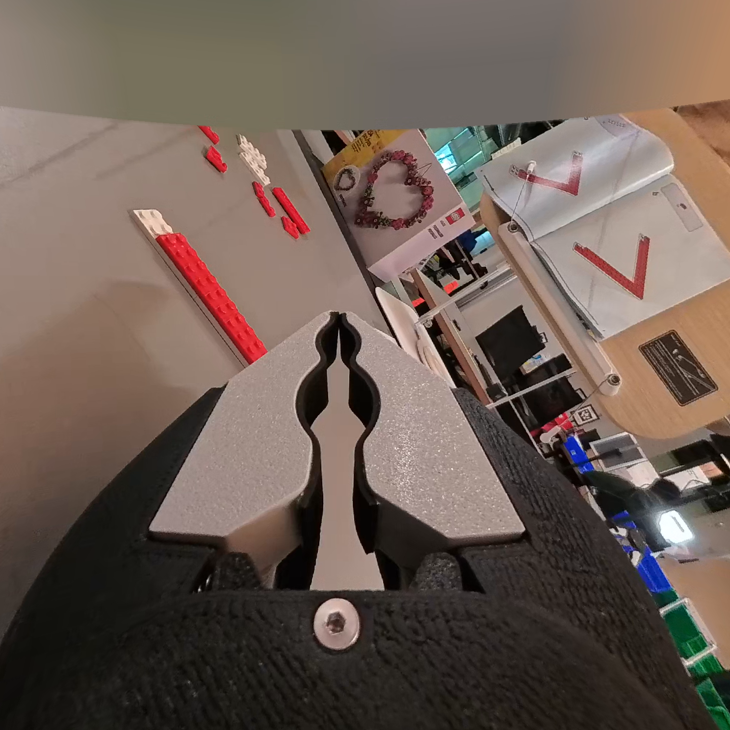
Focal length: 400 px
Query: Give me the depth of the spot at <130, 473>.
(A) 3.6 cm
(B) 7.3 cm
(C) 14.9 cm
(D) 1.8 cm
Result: B
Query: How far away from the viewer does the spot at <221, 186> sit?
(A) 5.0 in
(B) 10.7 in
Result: B
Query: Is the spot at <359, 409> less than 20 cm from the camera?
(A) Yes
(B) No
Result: A
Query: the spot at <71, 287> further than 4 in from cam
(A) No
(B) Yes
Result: B
